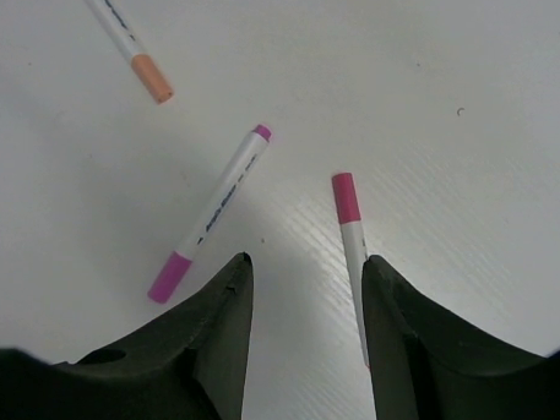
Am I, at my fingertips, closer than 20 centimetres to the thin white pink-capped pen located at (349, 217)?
Yes

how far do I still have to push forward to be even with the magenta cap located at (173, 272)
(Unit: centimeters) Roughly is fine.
7 centimetres

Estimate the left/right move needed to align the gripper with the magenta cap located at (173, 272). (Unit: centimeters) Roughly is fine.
Left: 8 centimetres

